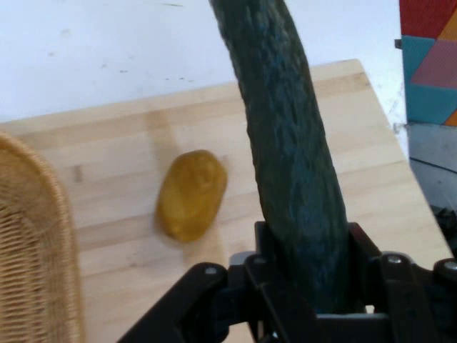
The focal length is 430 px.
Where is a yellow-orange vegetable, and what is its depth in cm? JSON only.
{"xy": [194, 185], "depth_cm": 39.0}
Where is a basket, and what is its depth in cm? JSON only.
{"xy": [40, 296], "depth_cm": 39.7}
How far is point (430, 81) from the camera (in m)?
0.976
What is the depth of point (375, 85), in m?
0.527
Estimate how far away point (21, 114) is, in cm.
49.7
